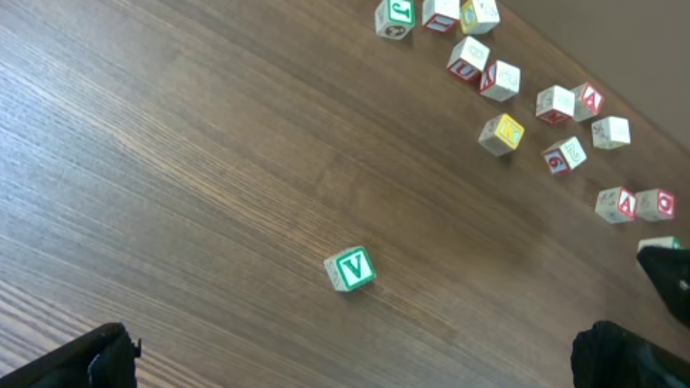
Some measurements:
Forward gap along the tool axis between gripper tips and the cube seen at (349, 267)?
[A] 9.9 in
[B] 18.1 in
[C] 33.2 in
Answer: A
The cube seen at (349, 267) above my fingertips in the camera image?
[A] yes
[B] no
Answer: A
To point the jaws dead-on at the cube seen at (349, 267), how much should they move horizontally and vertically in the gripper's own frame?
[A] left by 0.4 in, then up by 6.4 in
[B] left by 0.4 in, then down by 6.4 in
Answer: B
